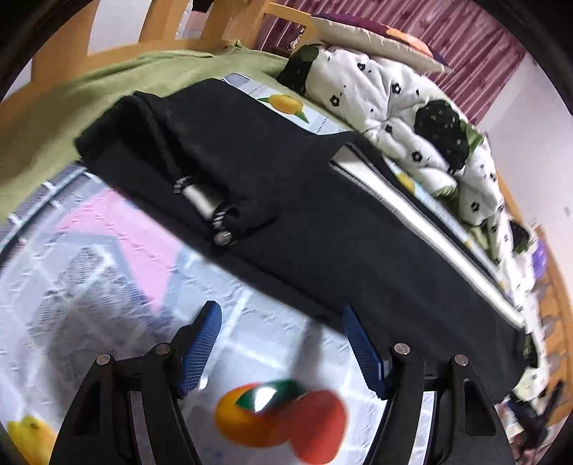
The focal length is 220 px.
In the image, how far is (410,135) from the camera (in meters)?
0.368

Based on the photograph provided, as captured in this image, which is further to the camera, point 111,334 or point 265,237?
point 265,237

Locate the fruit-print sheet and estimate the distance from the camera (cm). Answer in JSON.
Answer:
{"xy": [107, 286], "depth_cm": 9.1}

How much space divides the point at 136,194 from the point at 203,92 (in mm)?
184

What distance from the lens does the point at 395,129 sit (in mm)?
382

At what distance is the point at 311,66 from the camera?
0.363 metres

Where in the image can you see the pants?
(304,214)

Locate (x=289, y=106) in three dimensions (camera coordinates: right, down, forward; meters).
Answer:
(0.011, -0.224, 0.296)

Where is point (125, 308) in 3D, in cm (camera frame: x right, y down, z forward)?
(-8.2, 3.1, 9.1)

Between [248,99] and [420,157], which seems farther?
[420,157]

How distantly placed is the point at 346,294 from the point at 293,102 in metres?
0.314

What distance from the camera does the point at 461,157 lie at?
0.338 metres

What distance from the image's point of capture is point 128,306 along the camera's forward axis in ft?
0.302

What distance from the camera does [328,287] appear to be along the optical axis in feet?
0.478

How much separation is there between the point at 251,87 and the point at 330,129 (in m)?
0.149

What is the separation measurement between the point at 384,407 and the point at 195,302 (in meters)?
0.148

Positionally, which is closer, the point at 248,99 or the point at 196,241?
the point at 196,241

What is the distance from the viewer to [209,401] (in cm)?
8.5

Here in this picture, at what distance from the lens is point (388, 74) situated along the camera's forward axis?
1.043ft
